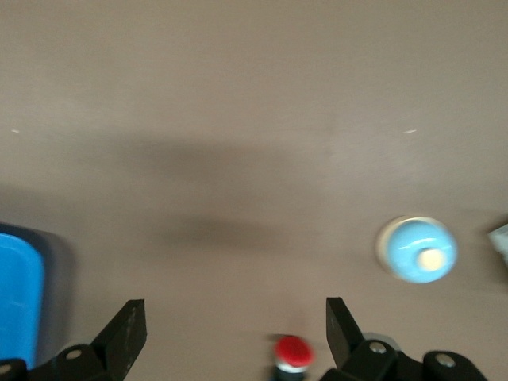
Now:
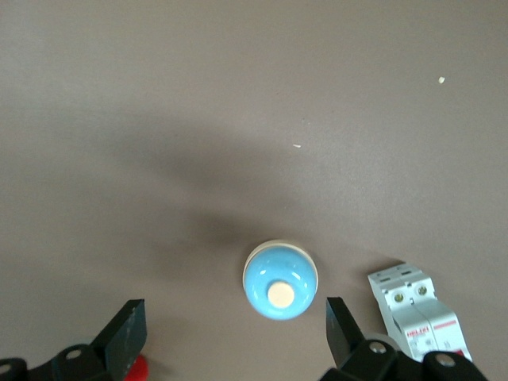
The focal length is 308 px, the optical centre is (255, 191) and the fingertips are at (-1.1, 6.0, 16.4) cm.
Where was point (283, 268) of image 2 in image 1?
[425, 238]
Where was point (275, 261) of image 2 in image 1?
[414, 234]
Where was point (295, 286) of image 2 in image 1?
[440, 251]
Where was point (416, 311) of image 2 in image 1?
out of view
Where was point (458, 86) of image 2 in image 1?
out of view
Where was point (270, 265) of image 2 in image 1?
[411, 237]
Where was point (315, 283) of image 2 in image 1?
[455, 246]
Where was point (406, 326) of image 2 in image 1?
out of view
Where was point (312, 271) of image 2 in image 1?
[449, 236]
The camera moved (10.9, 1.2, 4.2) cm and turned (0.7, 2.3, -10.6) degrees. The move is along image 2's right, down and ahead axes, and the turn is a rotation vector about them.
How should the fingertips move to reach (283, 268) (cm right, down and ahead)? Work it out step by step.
Match in image 1: (425, 238)
Lens distortion: small
Corrected for the turn = (425, 238) rotated by (-0.7, -2.3, 10.6) degrees = (398, 270)
Shift in x = 398 − 283 = 115 px
Pixels from centre = 398 − 255 = 143 px
Depth = (focal length × move right − pixels from centre × move ahead) / shift = (308 × 10.9 − 143 × 4.2) / 115 = (3357.2 − 600.6) / 115 = 2756.6 / 115 = 24.0 cm
Right of the camera = (x − centre x) × depth / focal length = (283 − 255) × 24.0 / 308 = 2.2 cm
Down from the camera = (y − centre y) × depth / focal length = (268 − 191) × 24.0 / 308 = 6.0 cm
From the fingertips = (right, down, depth) − fingertips = (2.2, 6.0, 24.0) − (-1.1, 6.0, 16.4) = (3.3, 0.0, 7.6) cm
Is that point where the fingertips would close? no
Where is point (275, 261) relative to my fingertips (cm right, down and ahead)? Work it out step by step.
Match in image 1: (414, 234)
Lens distortion: small
Corrected for the turn = (414, 234) rotated by (-0.7, -2.3, 10.6) degrees = (388, 264)
Shift in x = 388 − 275 = 113 px
Pixels from centre = 388 − 255 = 133 px
Depth = (focal length × move right − pixels from centre × move ahead) / shift = (308 × 10.9 − 133 × 4.2) / 113 = (3357.2 − 558.6) / 113 = 2798.6 / 113 = 24.8 cm
Right of the camera = (x − centre x) × depth / focal length = (275 − 255) × 24.8 / 308 = 1.6 cm
Down from the camera = (y − centre y) × depth / focal length = (261 − 191) × 24.8 / 308 = 5.6 cm
From the fingertips = (right, down, depth) − fingertips = (1.6, 5.6, 24.8) − (-1.1, 6.0, 16.4) = (2.7, -0.4, 8.4) cm
Is that point where the fingertips would close? no
